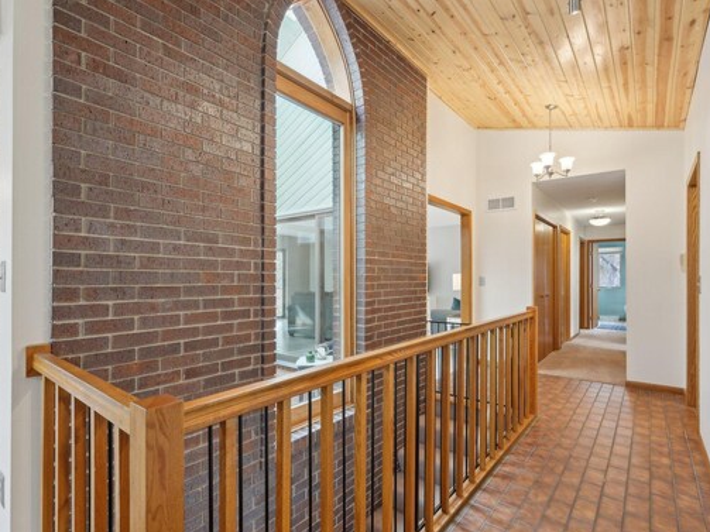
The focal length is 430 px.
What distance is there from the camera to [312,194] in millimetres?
3111

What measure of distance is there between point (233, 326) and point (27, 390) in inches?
34.8

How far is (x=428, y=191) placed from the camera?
4283 millimetres

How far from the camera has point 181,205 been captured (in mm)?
1963

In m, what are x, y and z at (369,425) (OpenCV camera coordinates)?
(0.10, 1.18, 3.11)

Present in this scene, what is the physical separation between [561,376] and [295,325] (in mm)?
3654

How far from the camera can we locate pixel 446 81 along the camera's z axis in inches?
159

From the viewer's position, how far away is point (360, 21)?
323 cm

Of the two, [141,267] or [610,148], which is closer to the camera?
[141,267]

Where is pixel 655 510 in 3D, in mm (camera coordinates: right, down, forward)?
(1552, 1263, 2177)

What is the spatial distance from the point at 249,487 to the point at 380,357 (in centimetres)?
122

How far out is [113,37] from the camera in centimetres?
174

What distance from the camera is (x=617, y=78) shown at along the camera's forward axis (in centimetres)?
355

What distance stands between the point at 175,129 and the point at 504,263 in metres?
4.21

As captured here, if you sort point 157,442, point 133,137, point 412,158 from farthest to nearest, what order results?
point 412,158 → point 133,137 → point 157,442

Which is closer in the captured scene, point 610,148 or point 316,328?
point 316,328

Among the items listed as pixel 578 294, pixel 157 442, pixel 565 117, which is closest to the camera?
pixel 157 442

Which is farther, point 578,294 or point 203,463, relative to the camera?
point 578,294

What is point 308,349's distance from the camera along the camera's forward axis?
303 cm

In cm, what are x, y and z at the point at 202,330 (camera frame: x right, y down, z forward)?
(-74, 31, 204)

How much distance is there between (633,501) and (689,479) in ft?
1.80

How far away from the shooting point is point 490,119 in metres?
4.94

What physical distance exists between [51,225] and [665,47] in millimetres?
3887
